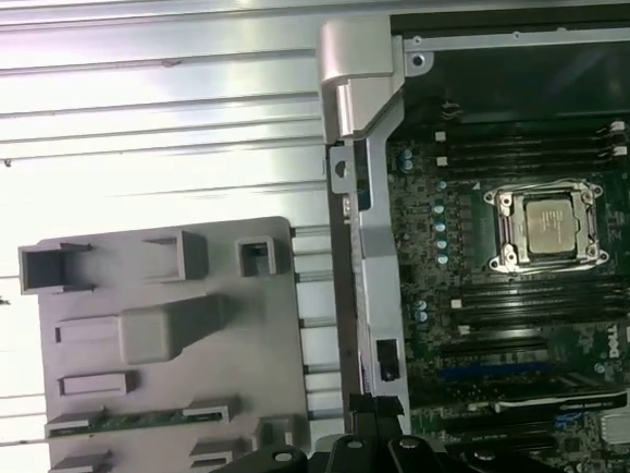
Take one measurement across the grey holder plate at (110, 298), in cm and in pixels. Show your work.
True size ≈ 21.6 cm
Edge pixels: (43, 365), (300, 339)
Size in the image = √((300 - 43)² + (365 - 339)²) = 258 px
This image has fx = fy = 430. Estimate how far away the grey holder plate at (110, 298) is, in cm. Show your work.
Distance = focal length × true size / size in the image = 430 × 21.6 / 258 = 36.0 cm
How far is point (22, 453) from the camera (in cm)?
36.3
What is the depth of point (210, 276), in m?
0.36
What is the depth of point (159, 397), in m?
0.36
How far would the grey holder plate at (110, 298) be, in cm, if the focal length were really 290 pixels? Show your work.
Distance = focal length × true size / size in the image = 290 × 21.6 / 258 = 24.3 cm
